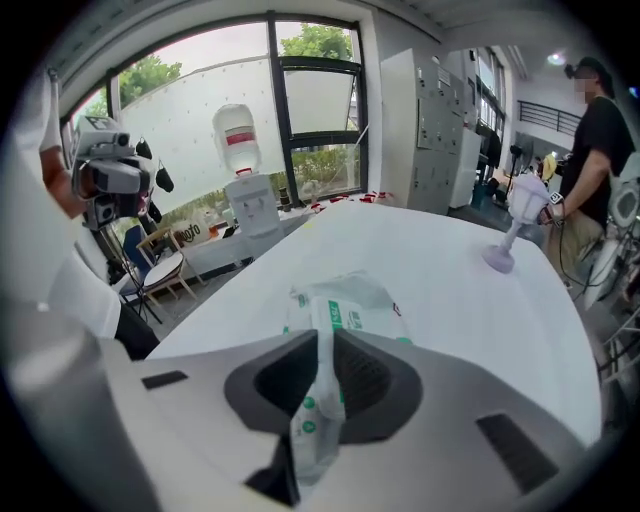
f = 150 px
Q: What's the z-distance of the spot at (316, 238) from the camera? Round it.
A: 0.34 meters
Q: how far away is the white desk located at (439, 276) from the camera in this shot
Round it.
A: 0.21 meters
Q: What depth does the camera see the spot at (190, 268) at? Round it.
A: 1.18 meters
